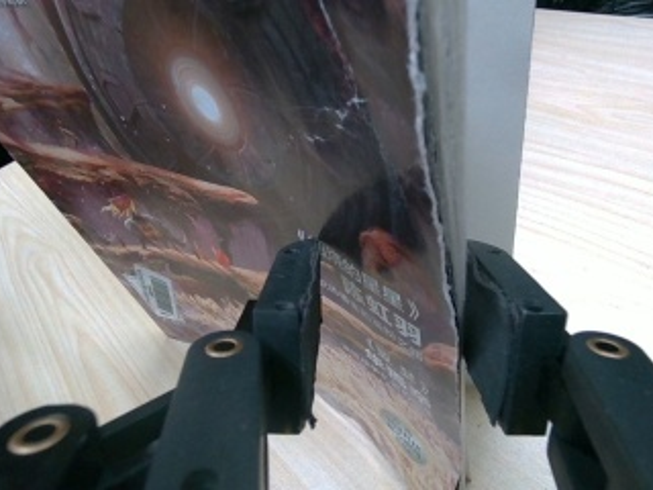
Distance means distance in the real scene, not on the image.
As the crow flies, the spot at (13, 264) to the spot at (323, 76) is 372 mm.
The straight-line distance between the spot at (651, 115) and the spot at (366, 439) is 298 mm.
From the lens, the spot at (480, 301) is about 81 mm away.
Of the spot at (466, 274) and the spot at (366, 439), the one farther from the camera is the spot at (366, 439).
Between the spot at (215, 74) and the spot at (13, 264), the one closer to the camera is the spot at (215, 74).
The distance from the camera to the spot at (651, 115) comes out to 301 mm.
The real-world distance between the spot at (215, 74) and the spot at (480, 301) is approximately 65 mm.
